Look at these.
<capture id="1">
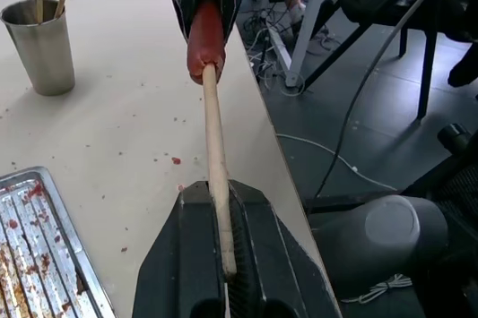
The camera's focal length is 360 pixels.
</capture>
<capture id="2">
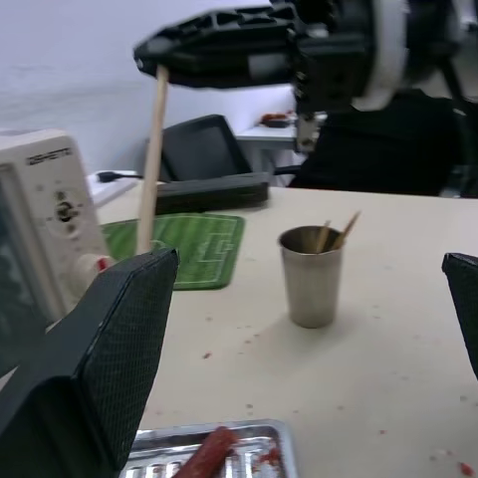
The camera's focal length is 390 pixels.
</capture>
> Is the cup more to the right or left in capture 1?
left
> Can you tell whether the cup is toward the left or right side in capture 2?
right
